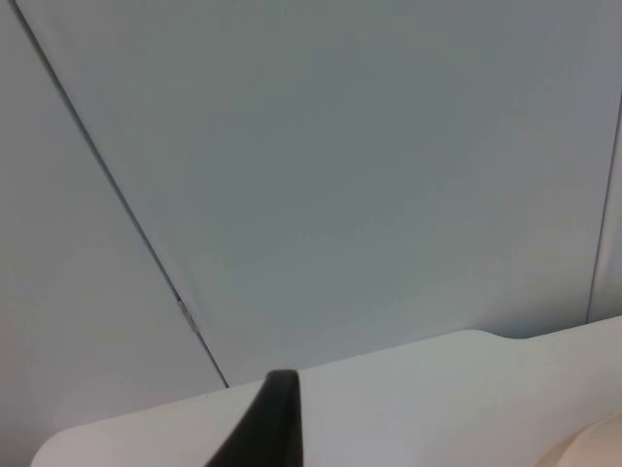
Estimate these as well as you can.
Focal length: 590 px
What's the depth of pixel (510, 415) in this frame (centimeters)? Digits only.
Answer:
55.5
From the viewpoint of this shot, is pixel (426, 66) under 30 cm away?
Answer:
no
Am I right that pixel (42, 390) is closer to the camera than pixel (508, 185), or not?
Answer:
no
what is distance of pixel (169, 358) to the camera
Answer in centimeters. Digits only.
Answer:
59.6
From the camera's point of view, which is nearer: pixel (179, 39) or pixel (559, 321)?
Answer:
pixel (179, 39)
